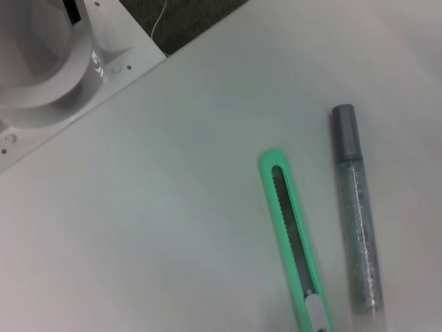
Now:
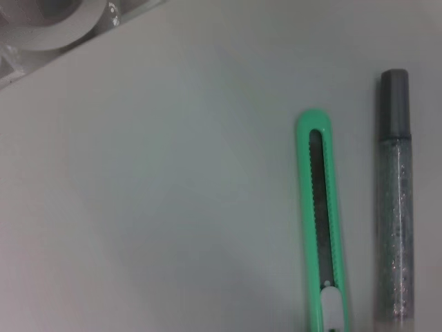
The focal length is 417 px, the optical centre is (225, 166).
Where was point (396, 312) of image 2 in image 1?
[369, 306]
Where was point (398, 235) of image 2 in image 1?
[362, 240]
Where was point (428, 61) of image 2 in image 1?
[370, 93]
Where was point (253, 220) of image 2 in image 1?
[240, 242]
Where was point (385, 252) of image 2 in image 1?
[353, 255]
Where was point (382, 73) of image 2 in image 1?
[333, 108]
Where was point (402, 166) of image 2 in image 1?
[357, 182]
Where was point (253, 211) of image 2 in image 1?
[240, 235]
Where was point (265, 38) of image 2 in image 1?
[233, 90]
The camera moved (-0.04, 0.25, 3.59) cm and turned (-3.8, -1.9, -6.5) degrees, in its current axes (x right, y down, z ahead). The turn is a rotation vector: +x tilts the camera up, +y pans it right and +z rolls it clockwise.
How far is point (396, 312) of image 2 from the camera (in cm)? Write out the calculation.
Match in image 1: (369, 306)
Lens distortion: small
With the camera's turn undone = (369, 306) rotated by (3.8, 1.9, 6.5) degrees = (366, 293)
Shift in x = 366 − 396 = -30 px
Pixels from centre = 366 − 225 = 141 px
Depth = (focal length × move right − pixels from centre × move ahead) ÷ shift = (417 × (-0.04) − 141 × 3.59) ÷ (-30) = (-16.68 − 506.19) ÷ (-30) = -522.87 ÷ (-30) = 17.4 cm
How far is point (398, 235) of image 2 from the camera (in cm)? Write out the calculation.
Match in image 1: (362, 240)
Lens distortion: small
With the camera's turn undone = (362, 240) rotated by (3.8, 1.9, 6.5) degrees = (368, 228)
Shift in x = 368 − 398 = -30 px
Pixels from centre = 368 − 225 = 143 px
Depth = (focal length × move right − pixels from centre × move ahead) ÷ shift = (417 × (-0.04) − 143 × 3.59) ÷ (-30) = (-16.68 − 513.37) ÷ (-30) = -530.05 ÷ (-30) = 17.7 cm
